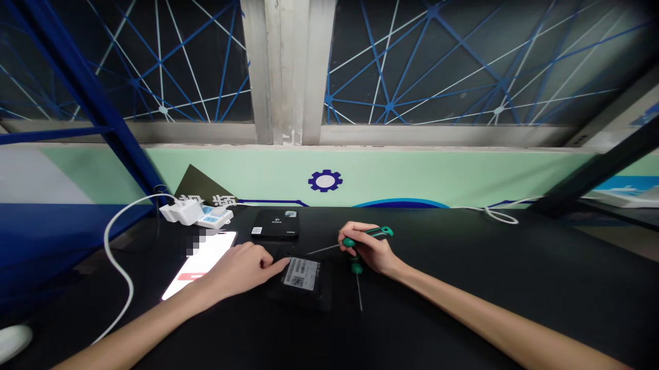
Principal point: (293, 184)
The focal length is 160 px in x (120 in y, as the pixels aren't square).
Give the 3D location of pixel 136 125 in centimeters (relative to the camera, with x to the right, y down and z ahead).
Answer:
(-44.3, -22.0, 45.7)

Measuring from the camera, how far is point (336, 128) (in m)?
0.474

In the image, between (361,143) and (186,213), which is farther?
(361,143)

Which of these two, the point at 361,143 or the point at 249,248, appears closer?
the point at 249,248

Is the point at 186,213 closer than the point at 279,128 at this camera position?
Yes

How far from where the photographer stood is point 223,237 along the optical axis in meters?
0.359

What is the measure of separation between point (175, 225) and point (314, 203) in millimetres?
384

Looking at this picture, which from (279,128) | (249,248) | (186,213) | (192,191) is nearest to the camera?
(249,248)

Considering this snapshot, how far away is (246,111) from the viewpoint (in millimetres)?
451

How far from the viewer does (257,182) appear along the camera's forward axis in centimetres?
46.2

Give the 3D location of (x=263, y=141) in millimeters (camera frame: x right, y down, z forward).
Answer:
(-94, -175, 502)

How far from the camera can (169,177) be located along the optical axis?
1.490ft

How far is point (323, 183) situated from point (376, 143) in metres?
0.250

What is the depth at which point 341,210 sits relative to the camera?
517 mm

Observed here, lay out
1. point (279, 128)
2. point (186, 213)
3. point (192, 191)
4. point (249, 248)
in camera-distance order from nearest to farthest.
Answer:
point (249, 248)
point (186, 213)
point (279, 128)
point (192, 191)

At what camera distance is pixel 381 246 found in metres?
0.239

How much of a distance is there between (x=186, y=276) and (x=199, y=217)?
167 mm

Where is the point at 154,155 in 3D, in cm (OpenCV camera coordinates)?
(-34.9, -9.5, 40.6)

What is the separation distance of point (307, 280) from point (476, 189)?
24.30 inches

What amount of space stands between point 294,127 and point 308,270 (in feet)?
1.363

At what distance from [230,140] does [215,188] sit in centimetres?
19.6

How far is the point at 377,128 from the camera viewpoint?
477 millimetres

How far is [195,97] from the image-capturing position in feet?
1.398
